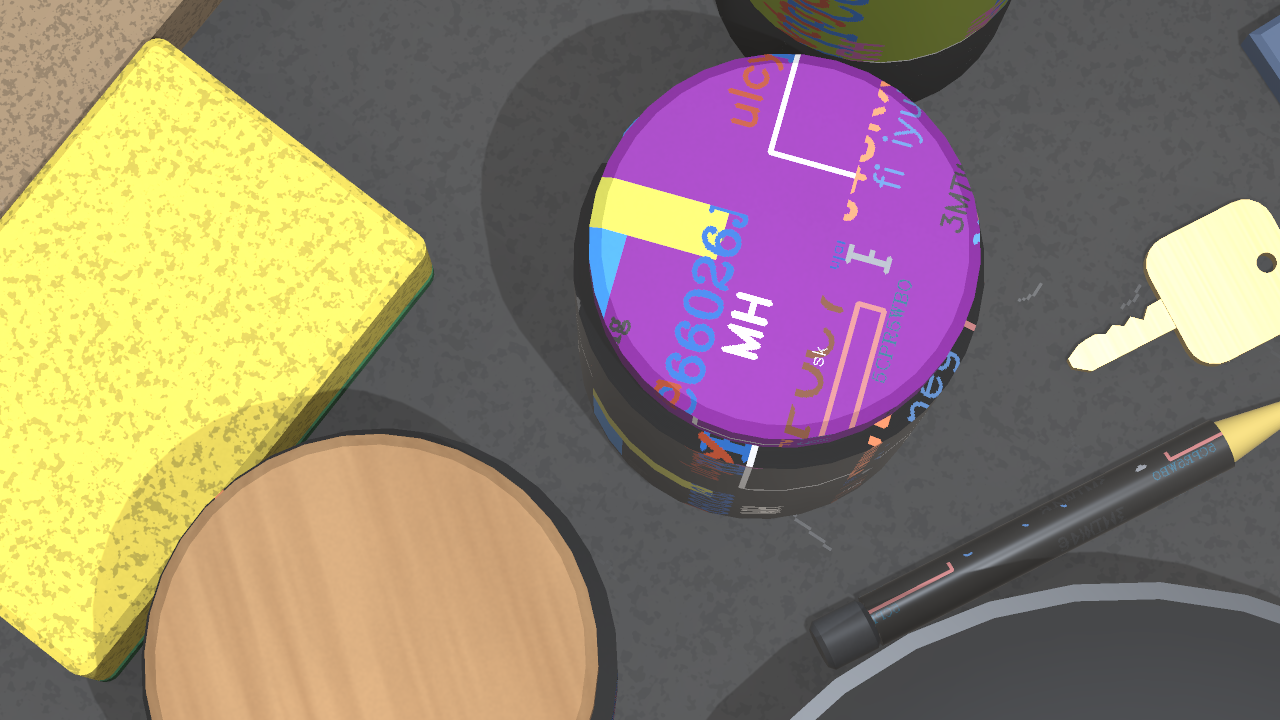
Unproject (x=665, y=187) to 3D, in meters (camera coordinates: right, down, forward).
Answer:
(0.004, -0.028, 0.504)

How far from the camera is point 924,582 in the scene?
0.596 m

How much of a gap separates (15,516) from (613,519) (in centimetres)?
11.3

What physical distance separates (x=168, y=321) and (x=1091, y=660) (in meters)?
0.180

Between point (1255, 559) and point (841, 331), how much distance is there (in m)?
0.144

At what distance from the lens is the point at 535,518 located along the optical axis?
0.512 meters

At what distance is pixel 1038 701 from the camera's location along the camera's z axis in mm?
580

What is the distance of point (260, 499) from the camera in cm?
51.2

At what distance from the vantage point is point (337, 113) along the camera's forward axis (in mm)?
619

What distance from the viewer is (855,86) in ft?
1.663

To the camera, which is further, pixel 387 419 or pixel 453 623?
pixel 387 419

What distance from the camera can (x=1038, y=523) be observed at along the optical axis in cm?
59.8

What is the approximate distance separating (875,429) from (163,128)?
15.5 centimetres

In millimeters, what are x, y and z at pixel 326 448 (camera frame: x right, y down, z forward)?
(-51, 14, 514)

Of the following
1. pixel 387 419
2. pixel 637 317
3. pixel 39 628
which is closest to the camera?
pixel 637 317

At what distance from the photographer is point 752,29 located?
59.7 centimetres

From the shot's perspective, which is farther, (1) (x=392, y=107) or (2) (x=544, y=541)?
(1) (x=392, y=107)

